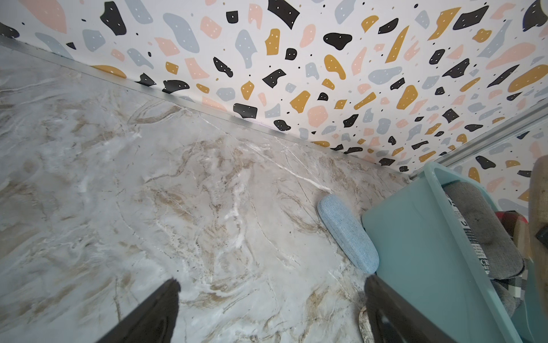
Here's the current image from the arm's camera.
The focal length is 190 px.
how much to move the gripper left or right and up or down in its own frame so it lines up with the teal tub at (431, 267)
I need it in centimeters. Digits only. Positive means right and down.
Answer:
(25.4, 16.6)
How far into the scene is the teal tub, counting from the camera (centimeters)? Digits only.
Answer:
30.4
